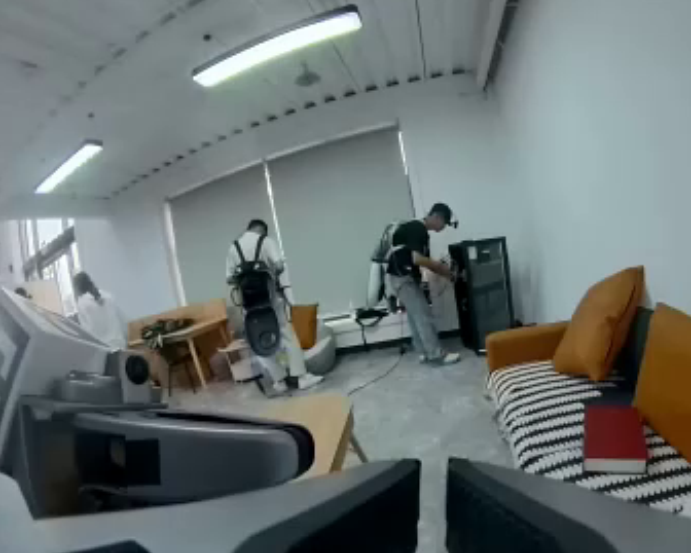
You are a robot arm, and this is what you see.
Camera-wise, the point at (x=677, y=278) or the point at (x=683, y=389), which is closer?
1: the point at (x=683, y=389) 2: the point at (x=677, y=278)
1
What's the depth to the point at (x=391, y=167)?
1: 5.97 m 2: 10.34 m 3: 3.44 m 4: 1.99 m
3
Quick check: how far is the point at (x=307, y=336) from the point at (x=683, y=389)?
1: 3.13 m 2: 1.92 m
1
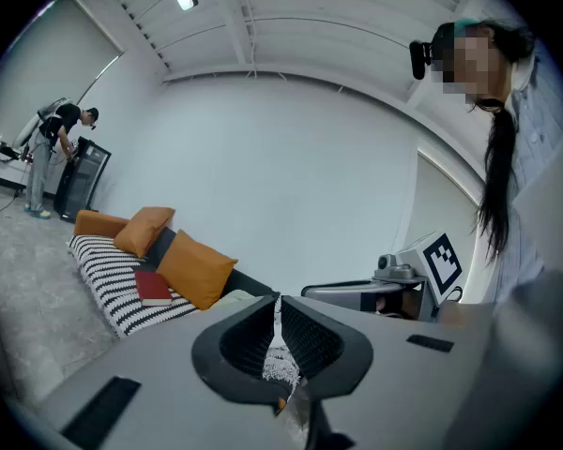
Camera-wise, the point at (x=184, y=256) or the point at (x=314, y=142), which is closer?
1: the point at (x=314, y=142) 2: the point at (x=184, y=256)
2
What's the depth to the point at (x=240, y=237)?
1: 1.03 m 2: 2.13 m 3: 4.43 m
1
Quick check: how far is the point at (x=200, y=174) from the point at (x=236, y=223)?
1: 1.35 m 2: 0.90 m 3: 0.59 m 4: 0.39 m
3
